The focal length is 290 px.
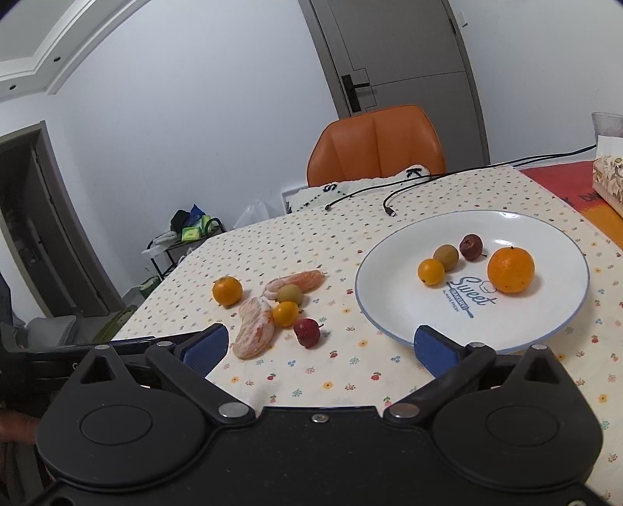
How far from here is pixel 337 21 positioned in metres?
1.28

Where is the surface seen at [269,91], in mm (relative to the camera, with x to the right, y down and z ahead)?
(-311, -1009, 1554)

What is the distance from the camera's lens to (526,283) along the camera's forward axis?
193 mm

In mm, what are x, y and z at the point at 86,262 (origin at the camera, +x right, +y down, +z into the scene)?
(-2241, 52, 2111)

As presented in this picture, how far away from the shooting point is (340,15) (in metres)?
1.26

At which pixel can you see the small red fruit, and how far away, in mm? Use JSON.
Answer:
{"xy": [307, 331], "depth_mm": 244}

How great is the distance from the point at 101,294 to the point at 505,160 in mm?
3505

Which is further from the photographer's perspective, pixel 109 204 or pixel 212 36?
pixel 109 204

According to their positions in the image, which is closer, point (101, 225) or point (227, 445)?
point (227, 445)

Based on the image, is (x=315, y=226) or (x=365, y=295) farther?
(x=315, y=226)

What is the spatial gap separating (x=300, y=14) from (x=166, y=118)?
3.739ft

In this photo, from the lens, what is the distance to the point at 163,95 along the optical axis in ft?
5.20

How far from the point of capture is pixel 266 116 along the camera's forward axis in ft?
5.37

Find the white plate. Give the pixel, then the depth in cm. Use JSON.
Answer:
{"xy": [545, 334], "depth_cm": 12.9}

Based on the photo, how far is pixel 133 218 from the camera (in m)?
2.08

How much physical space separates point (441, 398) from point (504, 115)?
1.62 metres

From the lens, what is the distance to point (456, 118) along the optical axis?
1486mm

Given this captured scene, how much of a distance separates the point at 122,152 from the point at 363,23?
197.1 centimetres

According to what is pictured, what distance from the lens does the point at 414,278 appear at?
0.902ft
